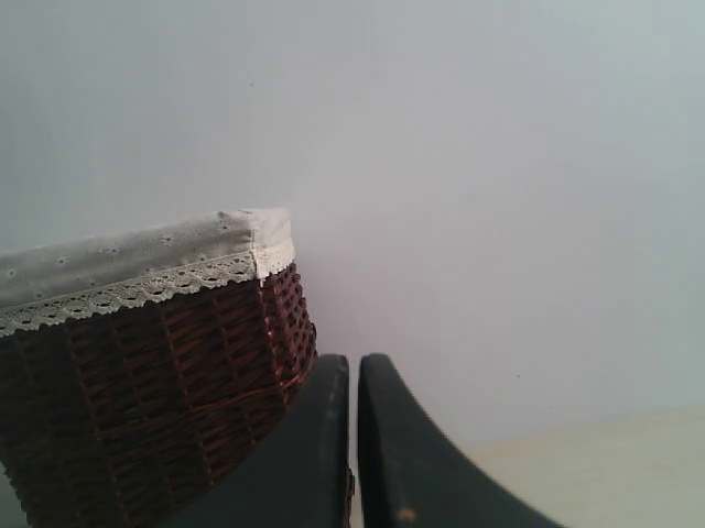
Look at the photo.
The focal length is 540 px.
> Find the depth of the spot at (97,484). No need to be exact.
49 centimetres
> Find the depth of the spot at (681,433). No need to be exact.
62 centimetres
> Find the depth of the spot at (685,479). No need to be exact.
54 centimetres
